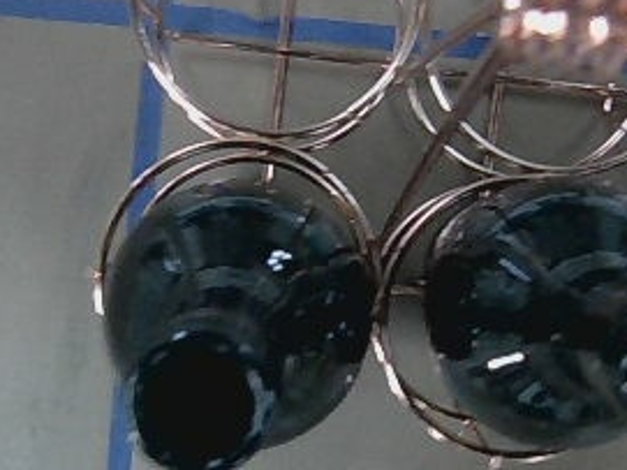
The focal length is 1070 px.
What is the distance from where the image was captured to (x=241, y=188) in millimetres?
275

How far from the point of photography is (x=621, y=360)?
0.193 meters

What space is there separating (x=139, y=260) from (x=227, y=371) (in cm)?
9.4

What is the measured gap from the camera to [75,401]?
436mm

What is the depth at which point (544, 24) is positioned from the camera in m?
0.126

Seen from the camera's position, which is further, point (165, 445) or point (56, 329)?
point (56, 329)

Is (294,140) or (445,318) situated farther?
(294,140)

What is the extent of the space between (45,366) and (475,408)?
215 millimetres

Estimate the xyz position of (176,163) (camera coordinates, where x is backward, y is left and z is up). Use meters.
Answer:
(-0.429, 0.054, 0.028)

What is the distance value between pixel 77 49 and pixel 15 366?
13.0 centimetres

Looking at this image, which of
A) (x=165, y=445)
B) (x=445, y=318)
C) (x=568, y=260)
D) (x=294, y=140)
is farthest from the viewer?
(x=294, y=140)

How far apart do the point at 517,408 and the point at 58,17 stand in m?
0.261

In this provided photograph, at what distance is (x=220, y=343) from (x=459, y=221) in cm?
15.2

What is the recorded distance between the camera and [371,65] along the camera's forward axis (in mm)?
436

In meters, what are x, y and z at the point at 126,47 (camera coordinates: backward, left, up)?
(-0.437, 0.075, 0.074)

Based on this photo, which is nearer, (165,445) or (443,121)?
(165,445)

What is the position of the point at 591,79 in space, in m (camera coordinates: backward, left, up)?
(-0.435, -0.111, 0.061)

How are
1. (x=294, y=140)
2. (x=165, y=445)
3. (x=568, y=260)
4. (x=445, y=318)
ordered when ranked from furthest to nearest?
(x=294, y=140) → (x=445, y=318) → (x=568, y=260) → (x=165, y=445)

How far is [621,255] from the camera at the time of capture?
0.844 feet

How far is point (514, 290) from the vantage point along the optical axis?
10.40 inches

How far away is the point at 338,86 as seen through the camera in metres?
0.438

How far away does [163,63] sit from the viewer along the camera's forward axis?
1.410 ft

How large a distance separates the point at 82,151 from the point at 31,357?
0.283 feet
